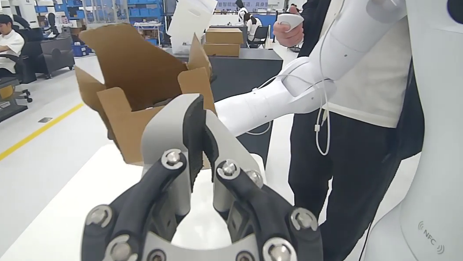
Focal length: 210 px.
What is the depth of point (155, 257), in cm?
6.2
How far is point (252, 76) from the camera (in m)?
1.17
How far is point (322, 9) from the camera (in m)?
0.58
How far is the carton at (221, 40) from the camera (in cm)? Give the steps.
Actual size ≈ 21.3 cm
Edge pixels: (205, 40), (242, 42)
Size in pixels = sqrt((242 - 205)^2 + (42 - 40)^2) = 37 px
Distance = focal length * actual size / size in pixels = 210 * 21.3 / 37 = 120.9 cm
